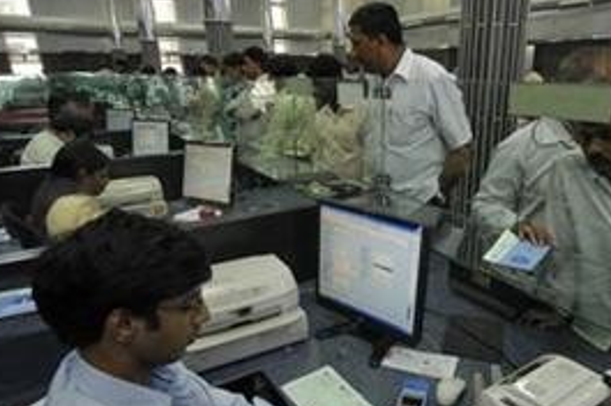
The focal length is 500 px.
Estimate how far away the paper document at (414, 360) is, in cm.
130.9
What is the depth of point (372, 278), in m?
1.326
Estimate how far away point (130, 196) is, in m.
2.500
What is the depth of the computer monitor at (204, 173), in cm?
262.7
